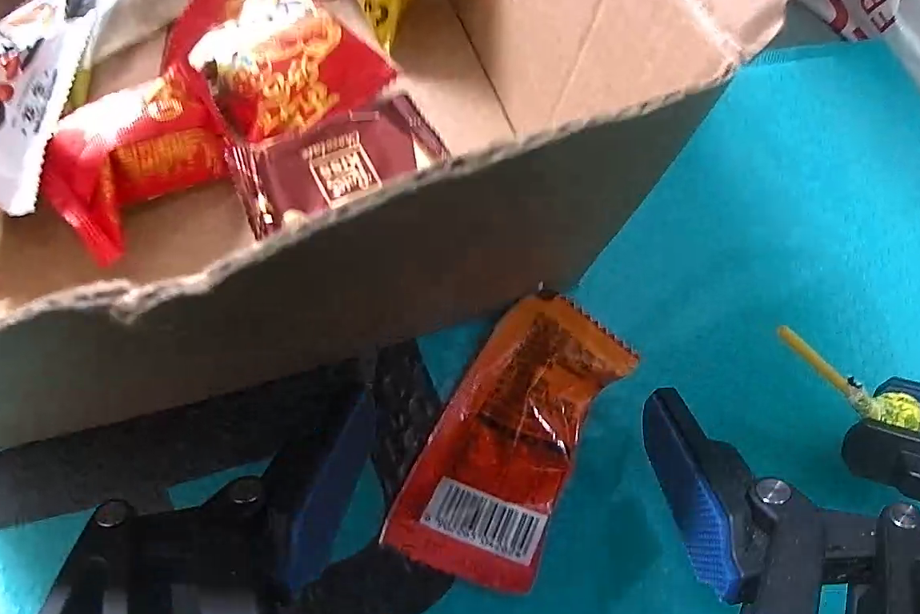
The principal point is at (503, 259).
With the camera at the origin and axes x right, y down, z forward, what are the coordinates of the red snack packet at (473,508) in m?
[-0.008, 0.059, 0.108]

